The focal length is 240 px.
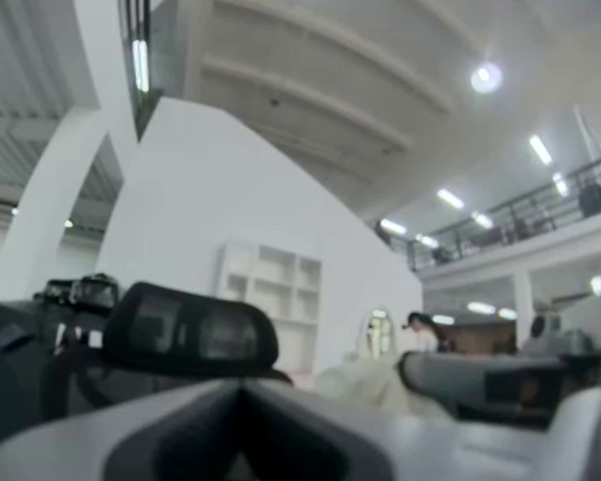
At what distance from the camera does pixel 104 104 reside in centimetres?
120.7

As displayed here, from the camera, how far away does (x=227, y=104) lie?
5.24 meters

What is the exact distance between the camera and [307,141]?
646.6 centimetres

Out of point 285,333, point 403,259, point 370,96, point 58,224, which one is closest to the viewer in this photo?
point 58,224

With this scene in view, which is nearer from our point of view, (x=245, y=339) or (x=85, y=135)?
(x=245, y=339)

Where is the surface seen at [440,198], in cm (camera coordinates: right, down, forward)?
(419.0, -125.5, 709.8)

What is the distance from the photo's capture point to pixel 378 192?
24.895ft

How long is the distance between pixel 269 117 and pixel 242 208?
4.19 meters

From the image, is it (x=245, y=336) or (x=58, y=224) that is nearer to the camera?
(x=245, y=336)

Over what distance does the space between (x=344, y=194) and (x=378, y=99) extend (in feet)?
10.97

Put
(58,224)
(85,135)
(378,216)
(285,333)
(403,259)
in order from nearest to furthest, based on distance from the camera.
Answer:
(58,224), (85,135), (285,333), (403,259), (378,216)

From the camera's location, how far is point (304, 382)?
1.97 meters

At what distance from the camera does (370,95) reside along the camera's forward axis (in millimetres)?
5232

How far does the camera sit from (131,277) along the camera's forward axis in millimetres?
1744

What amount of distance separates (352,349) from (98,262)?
2776mm

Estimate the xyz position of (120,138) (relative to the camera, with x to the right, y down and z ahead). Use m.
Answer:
(-1.483, -0.941, 1.622)

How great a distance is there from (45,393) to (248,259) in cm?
195.8

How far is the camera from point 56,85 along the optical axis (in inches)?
42.43

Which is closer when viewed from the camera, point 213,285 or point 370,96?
point 213,285

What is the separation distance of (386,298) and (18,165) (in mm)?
5103

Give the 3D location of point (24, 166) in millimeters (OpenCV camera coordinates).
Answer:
(-3336, -1072, 1721)

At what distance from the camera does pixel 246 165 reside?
2.72 m

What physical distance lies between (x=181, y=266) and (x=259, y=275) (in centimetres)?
76.4
